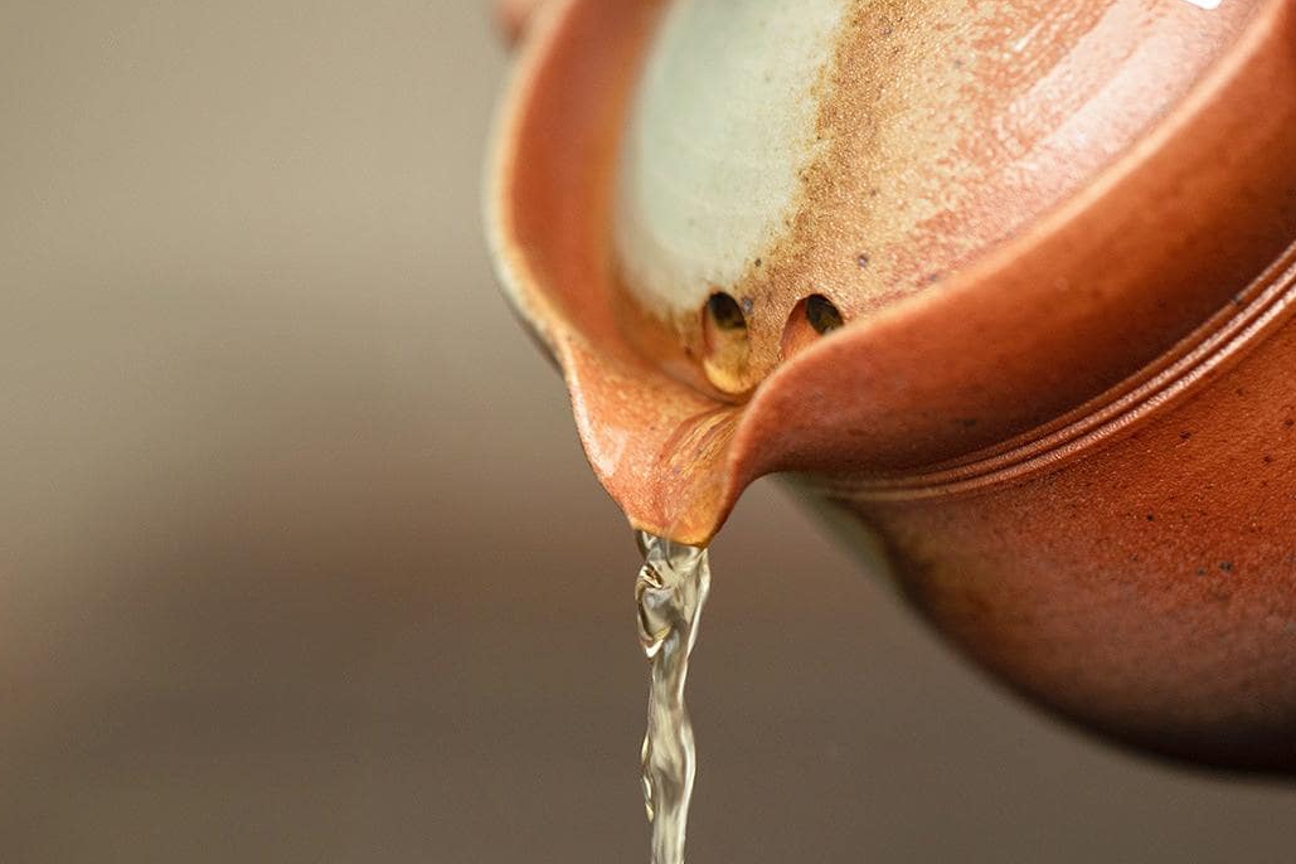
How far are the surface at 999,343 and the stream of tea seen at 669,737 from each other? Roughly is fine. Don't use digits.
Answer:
Sixty-two millimetres.
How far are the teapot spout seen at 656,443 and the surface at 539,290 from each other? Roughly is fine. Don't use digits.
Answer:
Thirty millimetres.
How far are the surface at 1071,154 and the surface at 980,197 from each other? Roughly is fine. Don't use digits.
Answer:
Nine millimetres.
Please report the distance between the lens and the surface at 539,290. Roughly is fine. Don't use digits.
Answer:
Three hundred eighteen millimetres.
